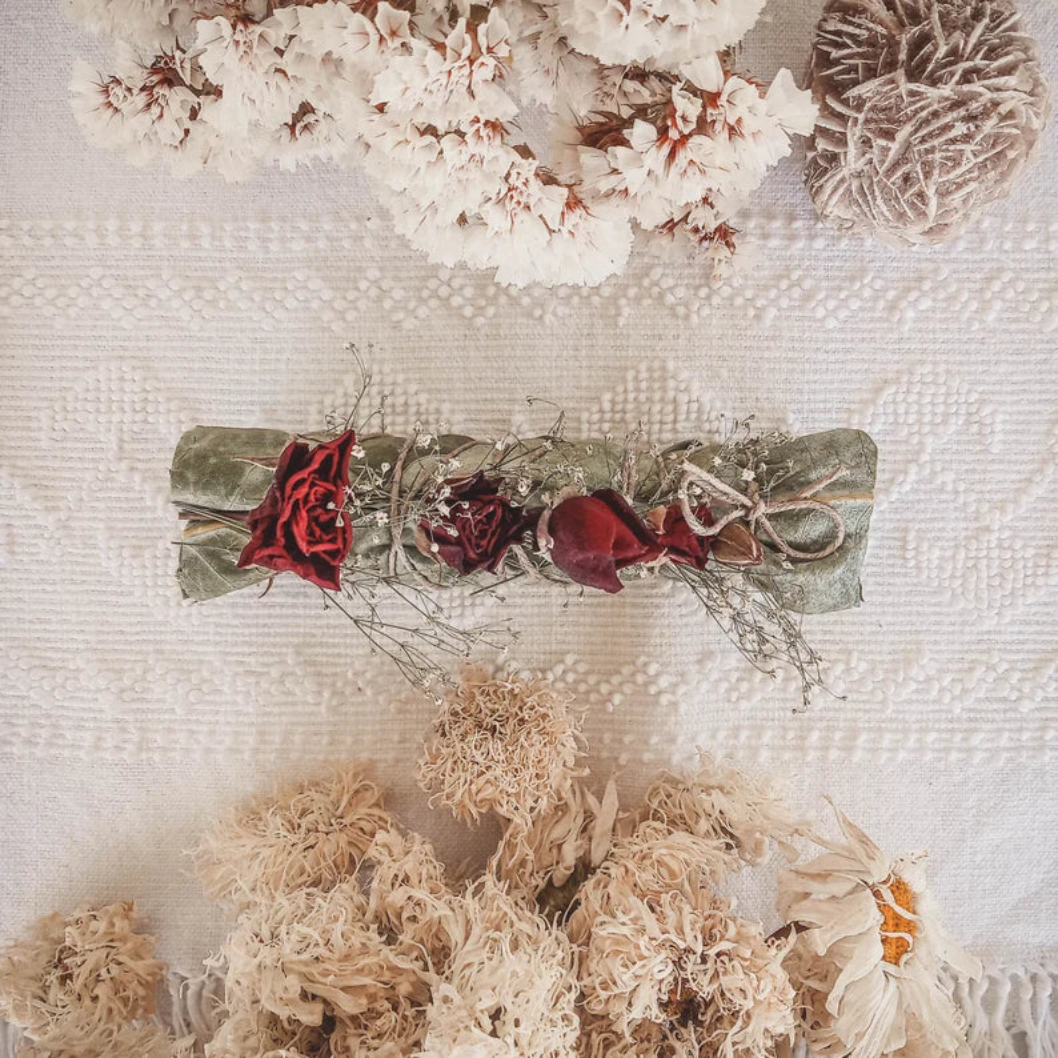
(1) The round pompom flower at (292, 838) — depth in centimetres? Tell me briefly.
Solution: 32.9 cm or so.
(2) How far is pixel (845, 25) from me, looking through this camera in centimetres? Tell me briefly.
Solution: Looks like 31.1 cm.
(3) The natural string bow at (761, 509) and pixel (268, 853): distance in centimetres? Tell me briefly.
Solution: ~16.1 cm
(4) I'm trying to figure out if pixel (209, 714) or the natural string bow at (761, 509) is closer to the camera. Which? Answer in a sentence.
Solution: The natural string bow at (761, 509) is closer to the camera.
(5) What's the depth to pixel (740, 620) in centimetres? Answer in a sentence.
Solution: That's 32.8 cm.
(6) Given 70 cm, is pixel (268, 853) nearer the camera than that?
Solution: yes
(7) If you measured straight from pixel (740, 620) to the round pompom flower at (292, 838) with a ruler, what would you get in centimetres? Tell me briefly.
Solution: Straight line: 13.7 cm.
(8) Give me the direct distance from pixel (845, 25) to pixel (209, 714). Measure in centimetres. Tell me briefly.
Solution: Around 25.9 cm, point to point.
